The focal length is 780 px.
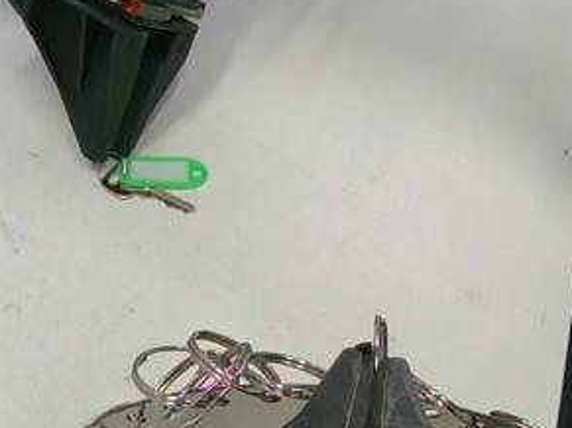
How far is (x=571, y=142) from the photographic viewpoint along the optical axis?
0.500m

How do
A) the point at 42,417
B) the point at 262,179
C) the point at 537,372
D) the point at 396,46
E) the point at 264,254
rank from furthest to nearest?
the point at 396,46 > the point at 262,179 > the point at 264,254 > the point at 537,372 > the point at 42,417

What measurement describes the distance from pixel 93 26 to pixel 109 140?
0.190ft

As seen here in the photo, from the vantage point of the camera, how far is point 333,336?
15.42 inches

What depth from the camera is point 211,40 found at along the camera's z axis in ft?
1.738

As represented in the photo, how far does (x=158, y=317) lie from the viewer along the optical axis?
0.393 metres

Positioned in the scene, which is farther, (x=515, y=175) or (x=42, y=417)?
(x=515, y=175)

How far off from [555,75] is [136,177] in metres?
0.301

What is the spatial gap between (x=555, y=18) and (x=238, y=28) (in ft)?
0.796

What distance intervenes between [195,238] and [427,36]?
241 mm

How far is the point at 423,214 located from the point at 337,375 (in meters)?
0.331

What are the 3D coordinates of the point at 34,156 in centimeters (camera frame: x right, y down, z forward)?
(-13.7, -3.1, 45.3)

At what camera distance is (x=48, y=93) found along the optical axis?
0.485m

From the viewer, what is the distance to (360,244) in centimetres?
43.2

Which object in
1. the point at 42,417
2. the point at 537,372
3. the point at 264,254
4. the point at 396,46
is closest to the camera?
the point at 42,417

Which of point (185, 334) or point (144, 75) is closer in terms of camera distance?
point (185, 334)

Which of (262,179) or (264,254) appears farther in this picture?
(262,179)

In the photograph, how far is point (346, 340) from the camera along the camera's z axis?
0.391 metres

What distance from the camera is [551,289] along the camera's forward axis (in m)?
0.421

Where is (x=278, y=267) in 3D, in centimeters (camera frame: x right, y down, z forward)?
(-0.3, 2.9, 41.7)

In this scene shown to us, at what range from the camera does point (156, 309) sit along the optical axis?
395 millimetres

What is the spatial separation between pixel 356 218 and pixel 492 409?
134 millimetres

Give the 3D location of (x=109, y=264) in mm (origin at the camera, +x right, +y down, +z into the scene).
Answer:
(-89, 26, 411)
